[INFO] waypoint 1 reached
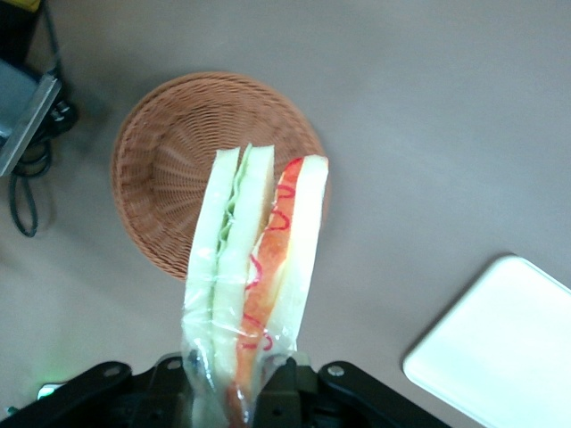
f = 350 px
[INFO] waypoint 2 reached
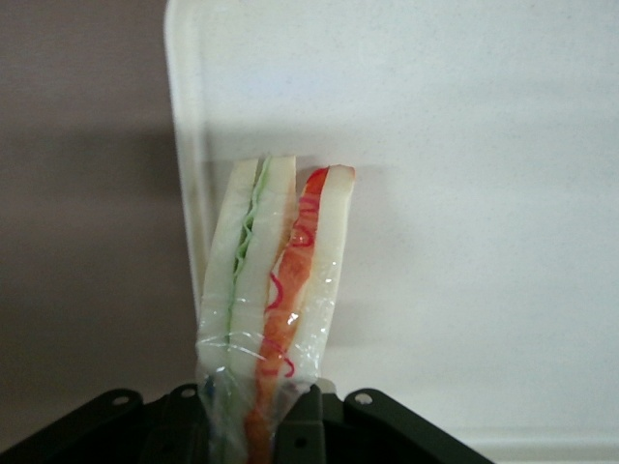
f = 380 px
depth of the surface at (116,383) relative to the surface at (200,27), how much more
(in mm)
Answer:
62
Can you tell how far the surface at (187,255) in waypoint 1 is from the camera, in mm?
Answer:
509
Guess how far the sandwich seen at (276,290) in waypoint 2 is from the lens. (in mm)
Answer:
121
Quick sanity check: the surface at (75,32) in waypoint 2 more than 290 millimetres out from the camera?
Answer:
Nope.
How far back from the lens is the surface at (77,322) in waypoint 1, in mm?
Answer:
590
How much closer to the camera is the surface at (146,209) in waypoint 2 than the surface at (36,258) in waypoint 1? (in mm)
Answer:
381
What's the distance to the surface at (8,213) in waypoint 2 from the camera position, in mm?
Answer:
181
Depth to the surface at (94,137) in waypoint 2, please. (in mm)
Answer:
170
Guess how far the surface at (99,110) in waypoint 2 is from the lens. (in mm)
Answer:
166
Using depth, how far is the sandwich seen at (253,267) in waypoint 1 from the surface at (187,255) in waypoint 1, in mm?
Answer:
412
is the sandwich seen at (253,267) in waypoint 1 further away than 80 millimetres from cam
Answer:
Yep.
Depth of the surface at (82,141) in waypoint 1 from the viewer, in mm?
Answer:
504
